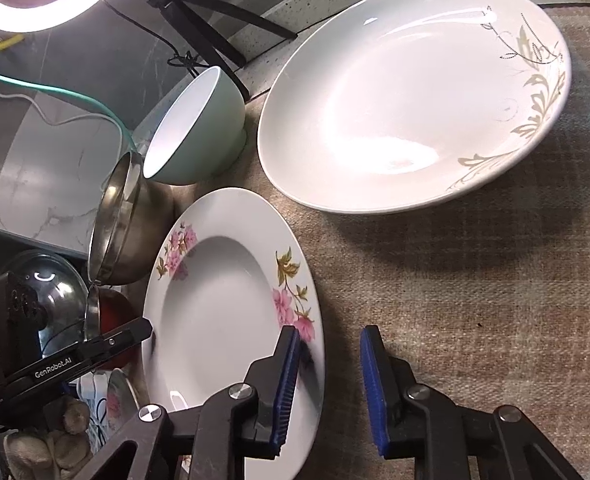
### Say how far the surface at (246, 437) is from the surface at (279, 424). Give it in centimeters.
Around 1.1 cm, point to point.

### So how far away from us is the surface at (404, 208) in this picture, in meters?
About 0.099 m.

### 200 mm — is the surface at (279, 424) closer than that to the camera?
Yes.

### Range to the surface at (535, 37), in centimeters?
The depth is 8.6 cm.

